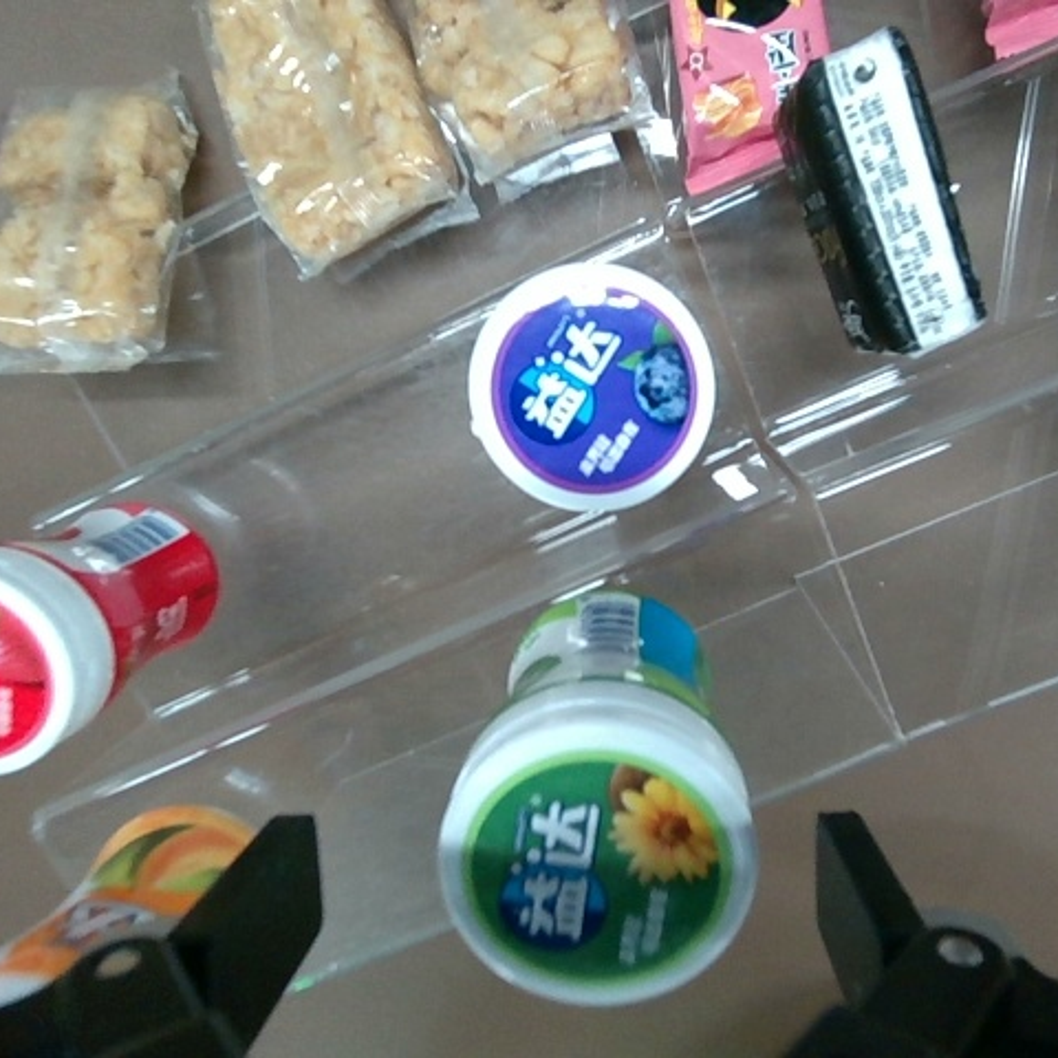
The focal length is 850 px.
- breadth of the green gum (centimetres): 5
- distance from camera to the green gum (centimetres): 14
